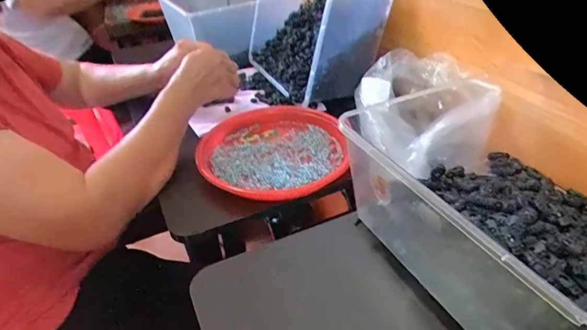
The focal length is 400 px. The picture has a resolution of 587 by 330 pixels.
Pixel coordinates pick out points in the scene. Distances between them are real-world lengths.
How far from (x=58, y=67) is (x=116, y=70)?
0.117 metres

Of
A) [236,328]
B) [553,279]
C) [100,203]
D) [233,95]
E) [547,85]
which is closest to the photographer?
[553,279]

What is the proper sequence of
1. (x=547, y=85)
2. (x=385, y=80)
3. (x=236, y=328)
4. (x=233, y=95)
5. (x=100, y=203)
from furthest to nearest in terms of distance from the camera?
(x=233, y=95) → (x=385, y=80) → (x=100, y=203) → (x=547, y=85) → (x=236, y=328)

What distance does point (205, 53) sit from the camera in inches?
27.25

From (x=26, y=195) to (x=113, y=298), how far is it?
204 mm

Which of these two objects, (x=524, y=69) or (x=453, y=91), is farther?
(x=453, y=91)

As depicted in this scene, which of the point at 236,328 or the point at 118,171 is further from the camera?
the point at 118,171

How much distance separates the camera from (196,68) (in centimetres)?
67.9

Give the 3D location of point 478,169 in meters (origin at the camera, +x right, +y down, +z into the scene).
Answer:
(0.281, 0.007, 0.605)

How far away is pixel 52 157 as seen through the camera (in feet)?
1.703

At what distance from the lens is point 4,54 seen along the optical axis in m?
0.635

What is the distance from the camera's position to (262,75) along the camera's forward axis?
0.869 meters

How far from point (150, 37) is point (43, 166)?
3.107ft

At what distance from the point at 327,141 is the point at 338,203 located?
0.120m

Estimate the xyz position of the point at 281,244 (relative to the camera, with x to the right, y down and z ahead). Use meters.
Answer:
(-0.014, 0.094, 0.471)

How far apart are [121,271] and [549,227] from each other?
609 millimetres

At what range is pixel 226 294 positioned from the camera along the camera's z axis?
464mm

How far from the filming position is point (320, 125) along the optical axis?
2.304 ft

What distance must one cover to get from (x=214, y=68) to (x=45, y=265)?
0.406 m

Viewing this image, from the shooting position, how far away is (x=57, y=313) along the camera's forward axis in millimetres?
602

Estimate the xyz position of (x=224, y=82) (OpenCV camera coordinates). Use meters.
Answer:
(-0.130, -0.156, 0.749)

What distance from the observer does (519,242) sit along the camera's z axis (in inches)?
14.95

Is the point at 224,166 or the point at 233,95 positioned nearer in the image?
the point at 224,166
